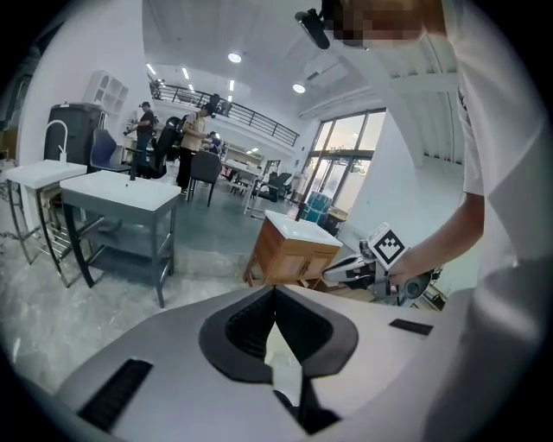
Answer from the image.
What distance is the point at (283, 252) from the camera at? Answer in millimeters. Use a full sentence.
The z-distance from the camera to the point at (283, 252) is 803 mm.
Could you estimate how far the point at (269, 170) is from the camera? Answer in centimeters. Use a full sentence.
The point at (269, 170) sits 595.4 cm from the camera.
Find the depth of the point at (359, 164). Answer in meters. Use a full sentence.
The distance from the camera to the point at (359, 164) is 3.362 m.
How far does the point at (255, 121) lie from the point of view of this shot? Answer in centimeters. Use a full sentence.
Seen from the camera, the point at (255, 121) lies at a depth of 479.9 cm.
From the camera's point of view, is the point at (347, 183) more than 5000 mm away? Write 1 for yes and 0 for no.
0
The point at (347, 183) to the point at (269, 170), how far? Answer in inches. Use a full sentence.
Going straight from the point at (347, 183) to the point at (269, 170) covers 142.9 in.
